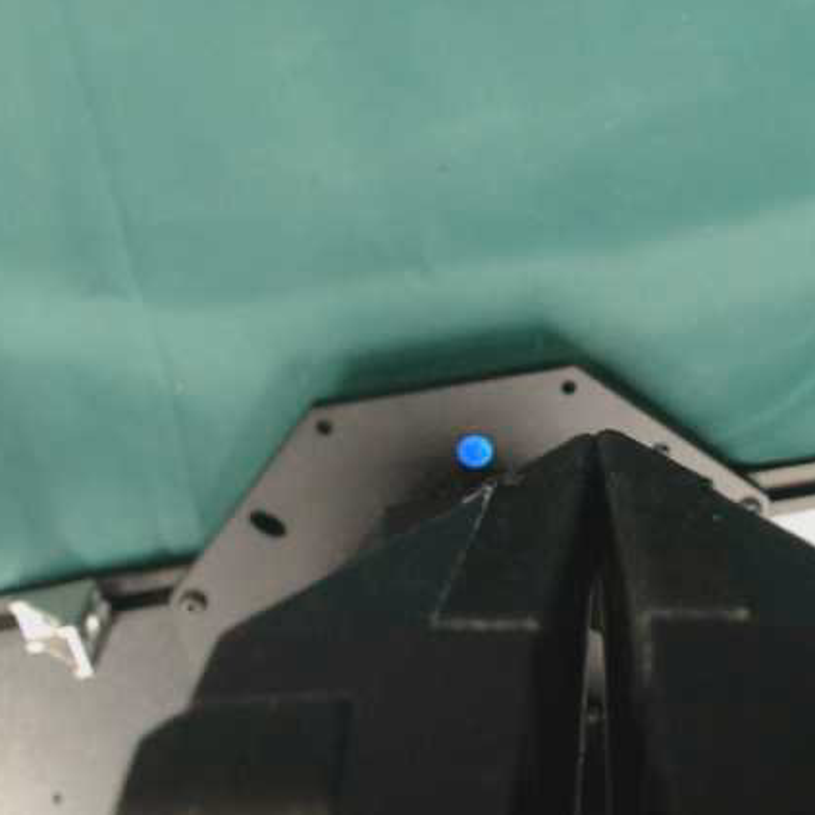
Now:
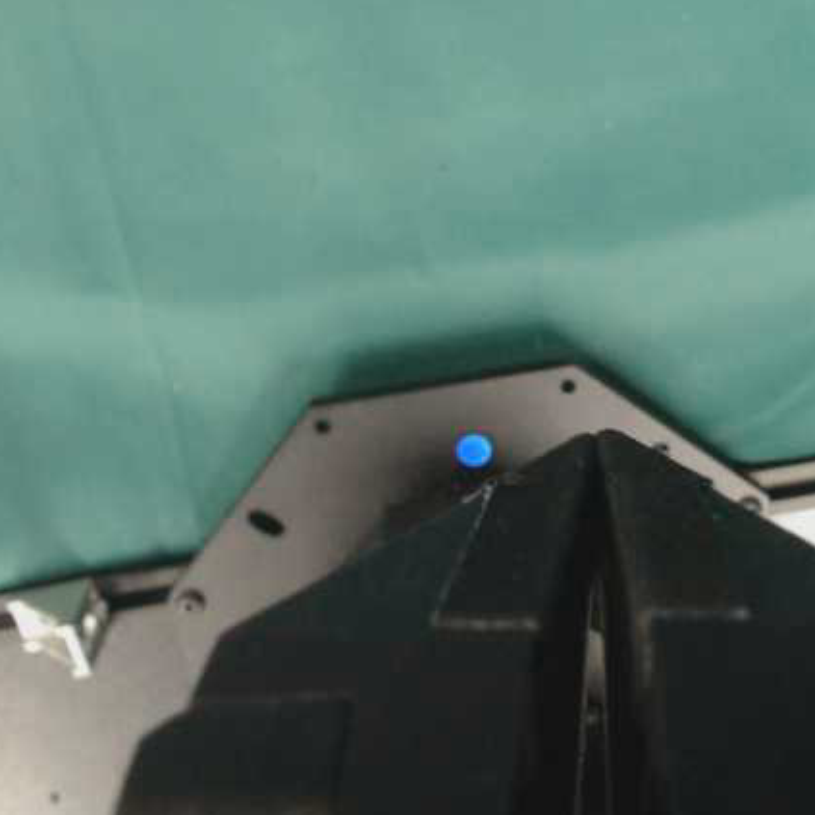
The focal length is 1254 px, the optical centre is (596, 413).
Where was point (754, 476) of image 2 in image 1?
[754, 477]
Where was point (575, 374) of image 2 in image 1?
[575, 375]
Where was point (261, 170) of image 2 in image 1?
[261, 172]
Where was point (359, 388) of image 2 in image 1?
[360, 389]
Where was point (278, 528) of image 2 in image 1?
[279, 529]
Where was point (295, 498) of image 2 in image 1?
[297, 498]
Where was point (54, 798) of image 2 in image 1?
[56, 799]
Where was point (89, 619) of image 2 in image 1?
[91, 620]
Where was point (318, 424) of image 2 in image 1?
[320, 425]
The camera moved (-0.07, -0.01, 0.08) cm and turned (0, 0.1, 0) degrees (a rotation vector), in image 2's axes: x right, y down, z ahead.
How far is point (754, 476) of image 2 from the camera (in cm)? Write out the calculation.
In image 1: (754, 477)
Lens distortion: small
With the camera's turn undone = (754, 477) rotated by (0, -0.1, 0) degrees = (752, 477)
Shift in x = 752 - 754 = -2 px, too small to triangulate
Estimated depth ≈ 40.7 cm
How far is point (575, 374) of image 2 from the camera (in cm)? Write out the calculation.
In image 1: (575, 375)
Lens distortion: small
With the camera's turn undone = (575, 375) rotated by (0, -0.1, 0) degrees = (573, 375)
Shift in x = 573 - 575 = -2 px, too small to triangulate
Estimated depth ≈ 37.4 cm
